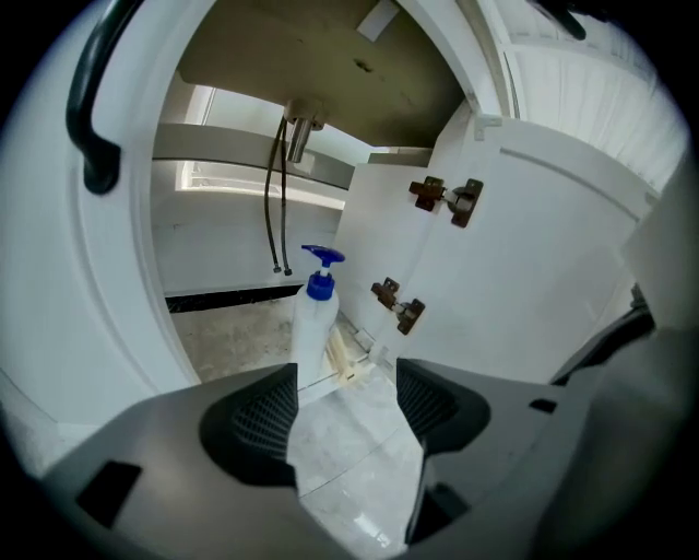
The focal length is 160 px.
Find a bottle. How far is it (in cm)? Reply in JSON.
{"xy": [317, 304], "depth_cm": 17.3}
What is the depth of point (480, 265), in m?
0.165
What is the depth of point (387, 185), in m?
0.270
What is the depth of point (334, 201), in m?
0.568
